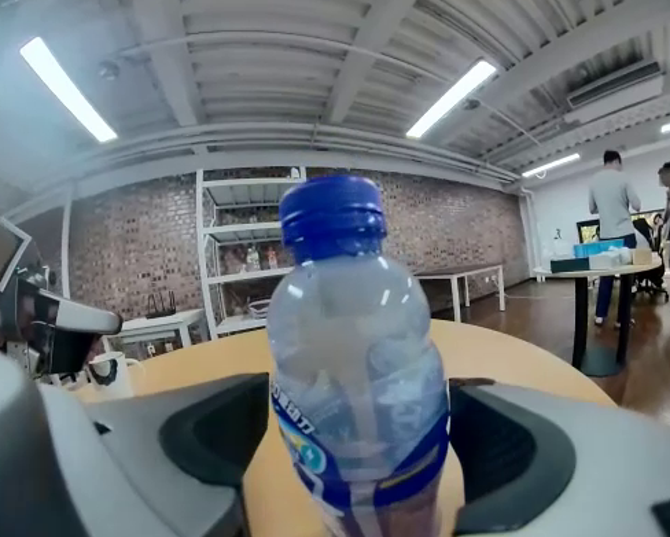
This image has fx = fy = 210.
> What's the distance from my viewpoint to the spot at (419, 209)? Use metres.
Approximately 3.047 metres.
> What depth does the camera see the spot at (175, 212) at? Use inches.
Approximately 83.7 inches.
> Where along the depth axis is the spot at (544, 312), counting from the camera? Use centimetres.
Approximately 197.9 centimetres.
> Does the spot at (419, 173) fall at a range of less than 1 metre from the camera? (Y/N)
N.
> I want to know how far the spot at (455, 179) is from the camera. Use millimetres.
Approximately 3334 millimetres.
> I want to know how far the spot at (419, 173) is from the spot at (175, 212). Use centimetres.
Approximately 348.6 centimetres.
